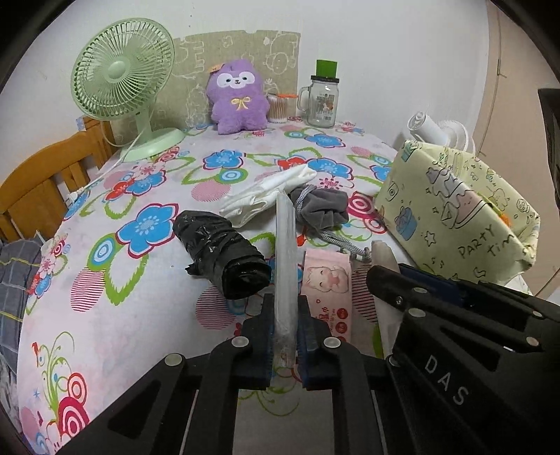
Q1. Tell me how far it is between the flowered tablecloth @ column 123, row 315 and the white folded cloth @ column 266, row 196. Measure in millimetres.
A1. Roughly 163 mm in a straight line.

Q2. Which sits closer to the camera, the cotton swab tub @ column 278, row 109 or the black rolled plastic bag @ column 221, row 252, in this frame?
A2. The closer one is the black rolled plastic bag.

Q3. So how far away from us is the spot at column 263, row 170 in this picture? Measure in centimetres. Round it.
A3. 30 cm from the camera.

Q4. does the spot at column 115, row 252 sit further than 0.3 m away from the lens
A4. No.

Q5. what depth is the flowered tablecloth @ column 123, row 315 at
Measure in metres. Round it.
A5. Looks like 0.14 m.

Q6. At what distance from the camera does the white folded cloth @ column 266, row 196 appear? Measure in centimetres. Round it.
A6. It's roughly 17 cm from the lens.

